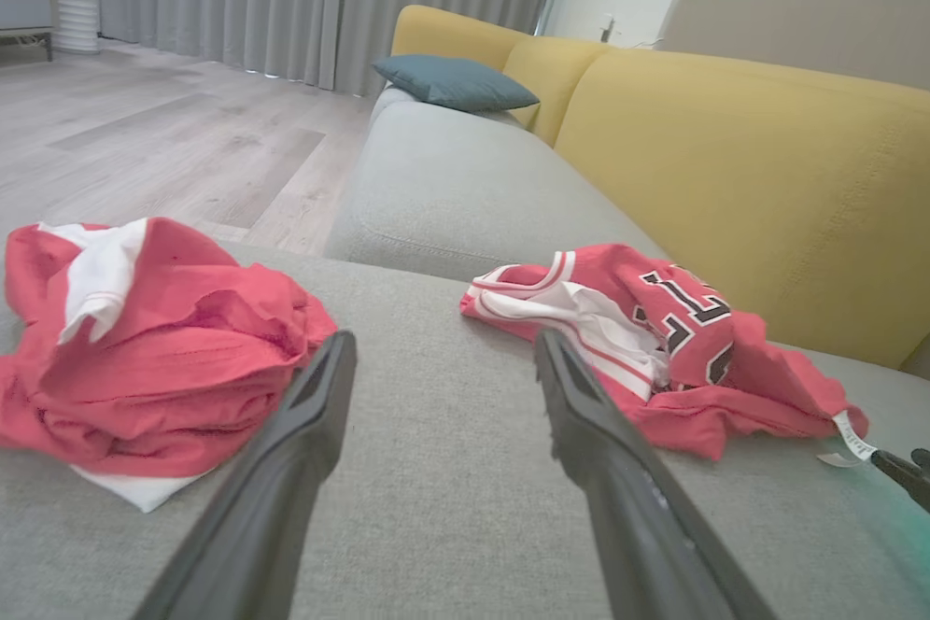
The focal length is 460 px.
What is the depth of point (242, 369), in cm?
19.9
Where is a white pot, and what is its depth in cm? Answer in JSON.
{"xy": [75, 37], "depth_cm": 243.7}
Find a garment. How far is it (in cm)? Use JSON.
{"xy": [170, 338], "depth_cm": 20.1}
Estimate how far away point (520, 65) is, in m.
2.197
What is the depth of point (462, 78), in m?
1.594
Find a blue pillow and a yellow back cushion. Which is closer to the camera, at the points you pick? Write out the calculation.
Blue pillow: at (448, 81), depth ≈ 154.3 cm
Yellow back cushion: at (822, 187), depth ≈ 57.5 cm
Comparison: 57.5 < 154.3
Closer: yellow back cushion
